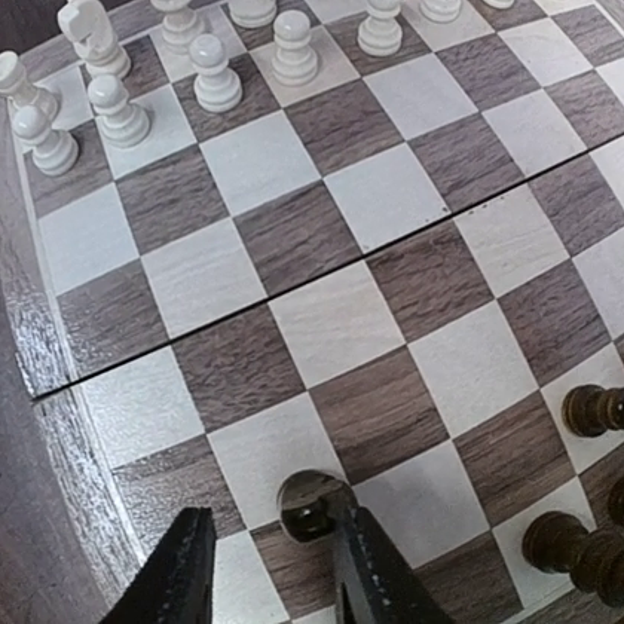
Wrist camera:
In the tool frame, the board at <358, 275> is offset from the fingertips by 2.5 centimetres to the right, 2.6 centimetres up and 6.8 centimetres forward.
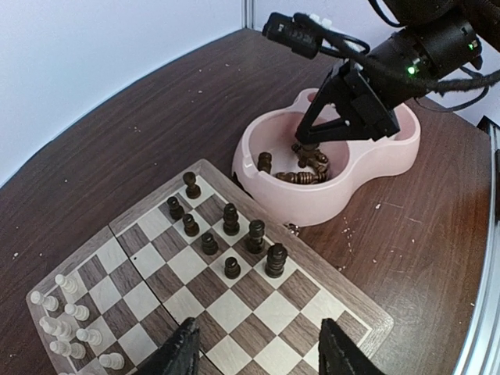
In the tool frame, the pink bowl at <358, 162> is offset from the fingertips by 11.5 centimetres to the right, 0.2 centimetres up and 21.9 centimetres forward.
